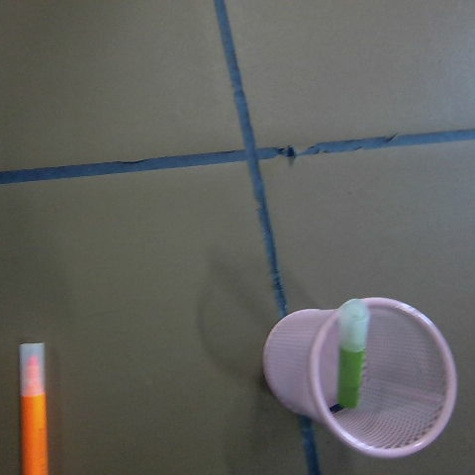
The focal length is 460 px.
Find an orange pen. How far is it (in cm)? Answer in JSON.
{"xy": [35, 428], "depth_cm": 31.9}
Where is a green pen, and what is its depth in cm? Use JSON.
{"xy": [349, 356], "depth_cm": 28.5}
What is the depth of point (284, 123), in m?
0.397
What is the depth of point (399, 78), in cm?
42.3
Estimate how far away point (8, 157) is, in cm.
35.9
